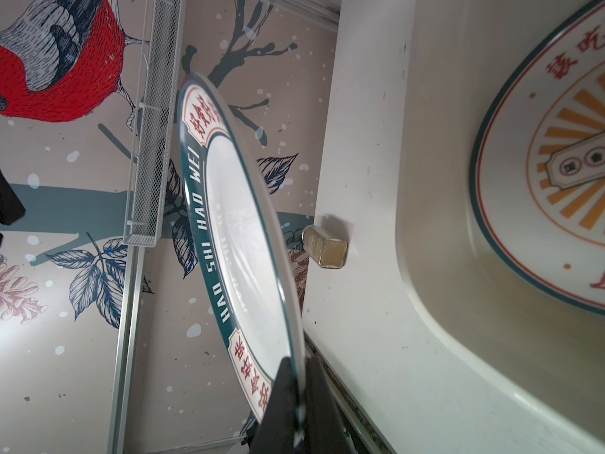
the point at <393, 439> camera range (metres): 0.313
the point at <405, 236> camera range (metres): 0.212
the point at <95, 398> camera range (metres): 0.537
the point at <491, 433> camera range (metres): 0.220
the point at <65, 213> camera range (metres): 0.488
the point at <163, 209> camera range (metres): 0.548
